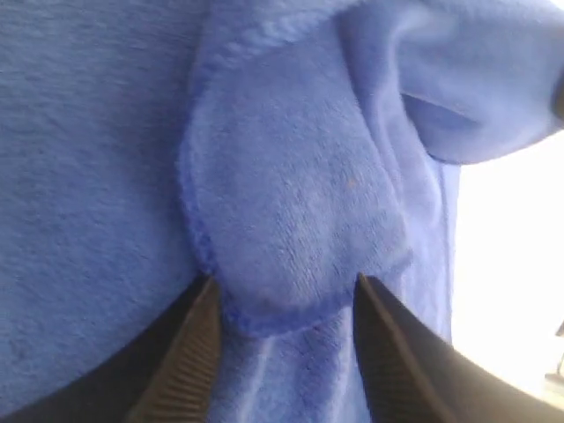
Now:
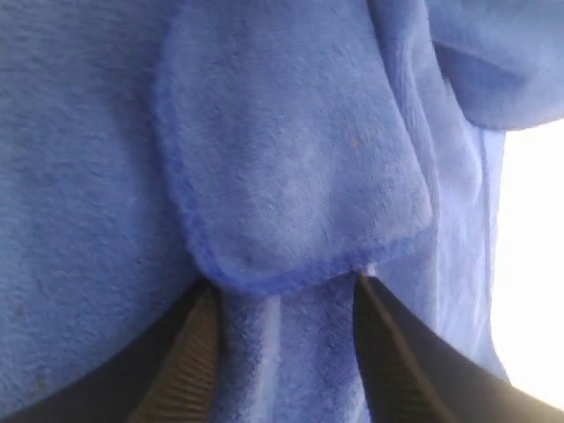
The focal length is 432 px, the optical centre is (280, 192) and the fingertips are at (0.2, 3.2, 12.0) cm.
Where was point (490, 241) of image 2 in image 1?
[449, 259]
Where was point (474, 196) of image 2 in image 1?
[434, 218]
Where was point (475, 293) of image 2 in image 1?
[437, 307]
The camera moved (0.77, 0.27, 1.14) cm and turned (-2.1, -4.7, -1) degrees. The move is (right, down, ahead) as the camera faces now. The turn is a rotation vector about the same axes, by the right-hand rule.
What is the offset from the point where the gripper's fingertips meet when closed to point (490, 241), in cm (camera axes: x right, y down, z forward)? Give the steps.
Same point in image 1: (449, 259)
Lens distortion: small
With the camera's turn undone = (449, 259) rotated by (2.1, 4.7, 1) degrees = (489, 248)
Shift in y = 248 - 241 = 7 px, too small to triangulate
Depth by eye ≈ 23.7 cm
Right of the camera = (x - centre x) × depth / focal length = (490 - 280) × 23.7 / 432 = 11.5 cm
Down from the camera = (y - centre y) × depth / focal length = (241 - 192) × 23.7 / 432 = 2.7 cm
From the fingertips = (right, down, depth) - fingertips = (11.5, 2.7, 23.7) - (0.2, 3.2, 12.0) = (11.3, -0.5, 11.7) cm
If I closed now, would that point be between the fingertips? no
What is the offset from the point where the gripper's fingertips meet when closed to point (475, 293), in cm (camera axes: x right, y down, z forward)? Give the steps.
Same point in image 1: (437, 307)
Lens distortion: small
With the camera's turn undone = (437, 307) rotated by (2.1, 4.7, 1) degrees = (475, 297)
Shift in y = 297 - 293 = 4 px, too small to triangulate
Depth by eye ≈ 22.6 cm
Right of the camera = (x - centre x) × depth / focal length = (475 - 280) × 22.6 / 432 = 10.2 cm
Down from the camera = (y - centre y) × depth / focal length = (293 - 192) × 22.6 / 432 = 5.3 cm
From the fingertips = (right, down, depth) - fingertips = (10.2, 5.3, 22.6) - (0.2, 3.2, 12.0) = (10.0, 2.1, 10.6) cm
If I closed now, would that point be between the fingertips? no
